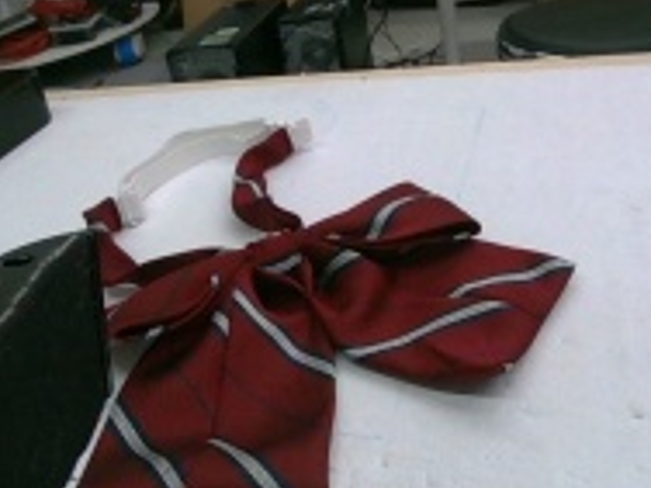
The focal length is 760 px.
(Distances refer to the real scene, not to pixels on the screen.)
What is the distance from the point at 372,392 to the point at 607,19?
1057 mm

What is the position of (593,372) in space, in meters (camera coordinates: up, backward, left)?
(-0.033, -0.196, -0.070)

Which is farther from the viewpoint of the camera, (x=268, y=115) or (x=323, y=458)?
(x=268, y=115)

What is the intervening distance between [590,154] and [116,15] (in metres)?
3.113

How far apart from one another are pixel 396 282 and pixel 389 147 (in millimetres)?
112

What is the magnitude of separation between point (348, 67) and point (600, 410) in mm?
1723

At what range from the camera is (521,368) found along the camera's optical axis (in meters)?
0.201

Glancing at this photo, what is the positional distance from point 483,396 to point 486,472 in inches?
0.99

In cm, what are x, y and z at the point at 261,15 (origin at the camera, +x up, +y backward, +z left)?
(54.7, -179.8, 15.3)

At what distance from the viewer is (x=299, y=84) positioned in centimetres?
42.8

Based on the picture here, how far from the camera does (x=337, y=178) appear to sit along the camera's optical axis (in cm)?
31.7

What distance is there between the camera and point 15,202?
0.356 metres

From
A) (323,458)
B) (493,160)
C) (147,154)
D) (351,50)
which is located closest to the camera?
(323,458)

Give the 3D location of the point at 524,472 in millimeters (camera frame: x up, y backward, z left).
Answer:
(-53, -173, -46)

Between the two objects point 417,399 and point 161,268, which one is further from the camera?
point 161,268

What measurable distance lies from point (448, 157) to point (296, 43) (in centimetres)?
155.7

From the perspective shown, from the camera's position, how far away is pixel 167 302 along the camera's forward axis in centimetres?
22.1

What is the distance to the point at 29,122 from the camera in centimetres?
43.0

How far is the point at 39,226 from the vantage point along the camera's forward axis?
32.8 cm

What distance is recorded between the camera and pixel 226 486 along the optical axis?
0.591 feet

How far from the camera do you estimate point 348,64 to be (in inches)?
72.58

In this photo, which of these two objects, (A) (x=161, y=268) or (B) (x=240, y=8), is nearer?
(A) (x=161, y=268)

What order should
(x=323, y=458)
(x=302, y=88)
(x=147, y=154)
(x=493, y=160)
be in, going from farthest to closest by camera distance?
1. (x=302, y=88)
2. (x=147, y=154)
3. (x=493, y=160)
4. (x=323, y=458)
